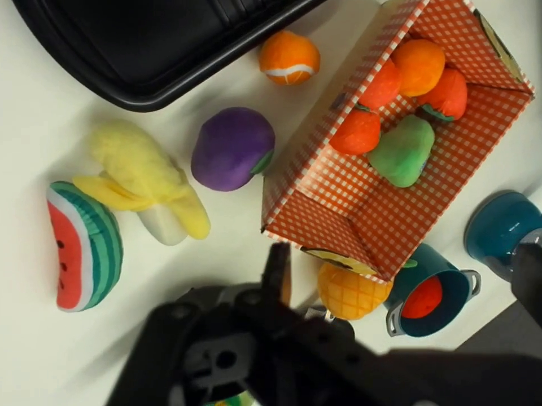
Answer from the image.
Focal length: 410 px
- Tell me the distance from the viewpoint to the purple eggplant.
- 36.7 cm
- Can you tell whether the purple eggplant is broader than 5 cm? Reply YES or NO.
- YES
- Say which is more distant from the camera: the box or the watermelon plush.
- the box
